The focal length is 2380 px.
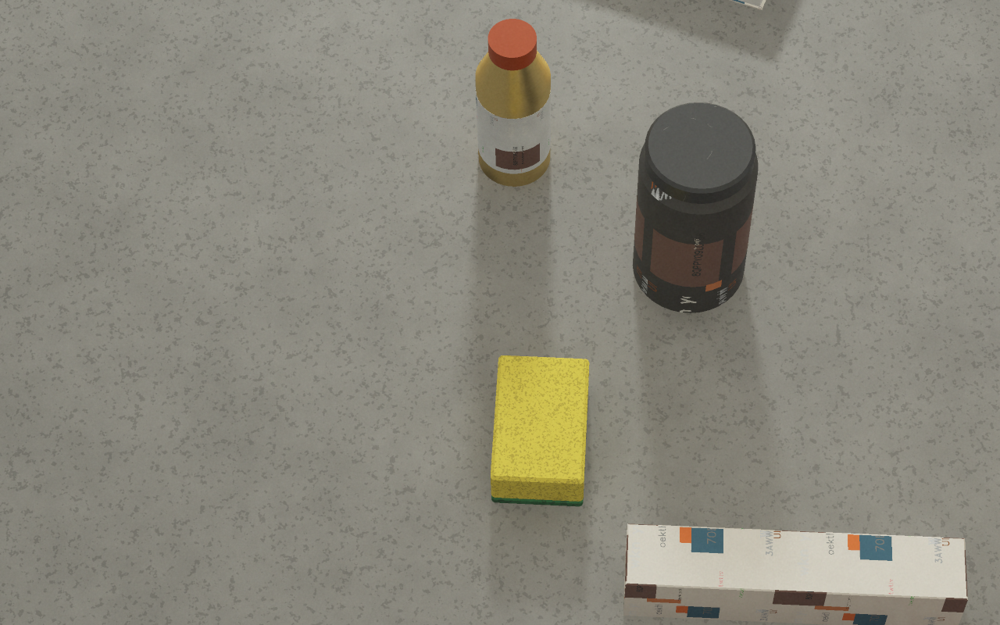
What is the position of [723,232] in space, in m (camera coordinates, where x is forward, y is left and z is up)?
(1.421, -0.133, 0.048)

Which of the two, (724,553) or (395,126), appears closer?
(724,553)

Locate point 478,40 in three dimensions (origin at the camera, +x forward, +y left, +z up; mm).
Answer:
(1616, 15, 185)

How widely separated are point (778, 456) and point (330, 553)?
0.913 ft

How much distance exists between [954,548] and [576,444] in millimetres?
228

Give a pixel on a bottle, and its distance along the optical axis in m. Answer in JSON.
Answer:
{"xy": [513, 106], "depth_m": 1.478}

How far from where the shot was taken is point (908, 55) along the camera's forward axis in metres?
1.603

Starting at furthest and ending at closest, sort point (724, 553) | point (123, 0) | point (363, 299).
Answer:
point (123, 0), point (363, 299), point (724, 553)

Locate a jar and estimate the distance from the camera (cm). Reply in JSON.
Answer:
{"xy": [694, 207], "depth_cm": 139.8}

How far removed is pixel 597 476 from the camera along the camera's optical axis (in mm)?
1444

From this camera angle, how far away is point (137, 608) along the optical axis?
4.606ft

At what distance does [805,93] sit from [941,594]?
390 mm

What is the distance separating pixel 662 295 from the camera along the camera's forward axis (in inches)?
58.55

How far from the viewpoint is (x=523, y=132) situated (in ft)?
4.929

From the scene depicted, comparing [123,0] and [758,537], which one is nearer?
[758,537]

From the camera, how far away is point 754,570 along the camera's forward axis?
136.2cm

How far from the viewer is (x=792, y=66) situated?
1.600m

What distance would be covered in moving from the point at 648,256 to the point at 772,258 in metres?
0.102

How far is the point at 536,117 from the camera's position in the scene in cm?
149.6
